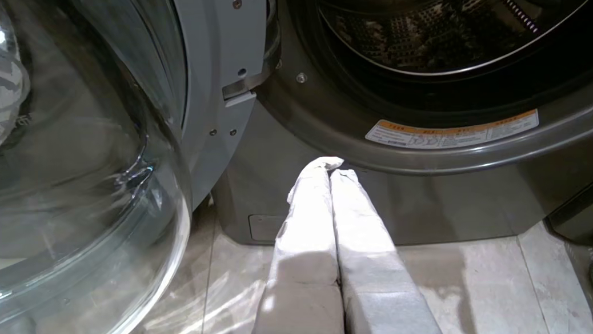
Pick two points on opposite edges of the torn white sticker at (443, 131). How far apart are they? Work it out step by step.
Actual size ≈ 24.7 cm
Edges: (365, 137), (536, 125)
Apparent size = √((536 − 365)² + (137 − 125)²) = 171 px
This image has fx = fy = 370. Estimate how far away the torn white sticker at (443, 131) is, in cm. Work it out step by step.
Distance = focal length × actual size / apparent size = 370 × 24.7 / 171 = 53.4 cm
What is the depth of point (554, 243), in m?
0.818
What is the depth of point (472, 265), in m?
0.790
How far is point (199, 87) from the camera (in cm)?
30.1
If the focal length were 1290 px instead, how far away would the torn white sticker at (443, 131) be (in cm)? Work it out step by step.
Distance = focal length × actual size / apparent size = 1290 × 24.7 / 171 = 186.3 cm
